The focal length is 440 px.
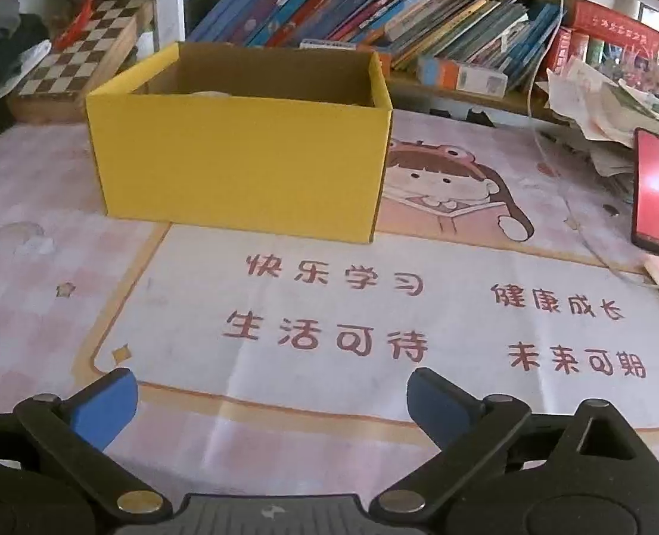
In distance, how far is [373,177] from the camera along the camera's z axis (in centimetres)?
32.7

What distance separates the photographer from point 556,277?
0.364m

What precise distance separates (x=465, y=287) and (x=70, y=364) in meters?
0.290

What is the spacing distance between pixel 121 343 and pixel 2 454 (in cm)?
20.7

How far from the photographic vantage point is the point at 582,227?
44.0cm

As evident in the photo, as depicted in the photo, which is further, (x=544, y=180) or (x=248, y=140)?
(x=544, y=180)

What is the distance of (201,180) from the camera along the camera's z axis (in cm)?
33.3

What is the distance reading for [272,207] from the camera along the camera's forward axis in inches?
13.66

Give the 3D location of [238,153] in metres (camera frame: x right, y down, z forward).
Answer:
(-0.066, -0.085, 0.317)

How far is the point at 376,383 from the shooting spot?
10.29 inches

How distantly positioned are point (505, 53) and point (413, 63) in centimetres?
16.5

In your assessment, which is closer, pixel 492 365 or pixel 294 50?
pixel 492 365

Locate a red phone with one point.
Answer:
(658,192)

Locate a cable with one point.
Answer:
[577, 222]

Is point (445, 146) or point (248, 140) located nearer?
point (248, 140)

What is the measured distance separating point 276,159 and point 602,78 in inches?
24.51

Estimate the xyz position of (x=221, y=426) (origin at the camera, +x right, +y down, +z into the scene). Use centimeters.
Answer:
(-5.7, 8.7, 22.6)

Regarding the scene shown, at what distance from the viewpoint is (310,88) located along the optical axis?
18.80 inches

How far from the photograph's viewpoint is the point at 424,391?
0.121 m
